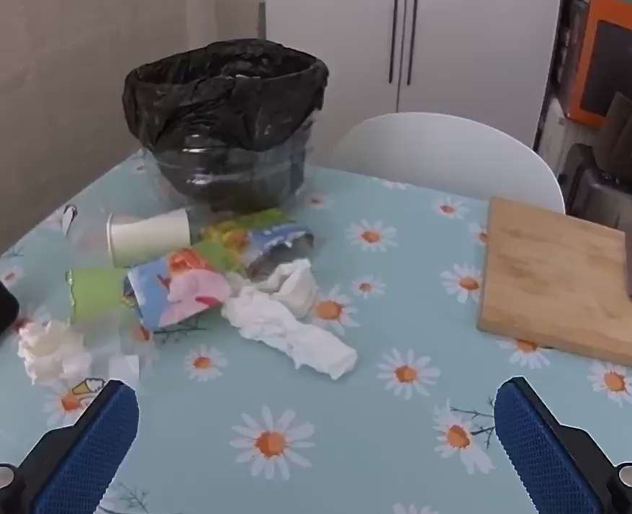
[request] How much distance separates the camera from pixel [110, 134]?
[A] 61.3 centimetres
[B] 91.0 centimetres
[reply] [B]
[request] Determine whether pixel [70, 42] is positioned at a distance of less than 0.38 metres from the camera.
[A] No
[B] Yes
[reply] [A]
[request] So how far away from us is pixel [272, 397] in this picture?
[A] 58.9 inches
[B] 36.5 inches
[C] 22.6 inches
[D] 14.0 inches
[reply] [D]
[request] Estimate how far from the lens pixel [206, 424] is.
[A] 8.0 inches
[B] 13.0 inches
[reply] [B]
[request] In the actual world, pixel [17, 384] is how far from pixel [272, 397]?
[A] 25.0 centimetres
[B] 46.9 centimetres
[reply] [A]
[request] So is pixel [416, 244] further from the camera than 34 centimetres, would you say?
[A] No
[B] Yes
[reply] [B]
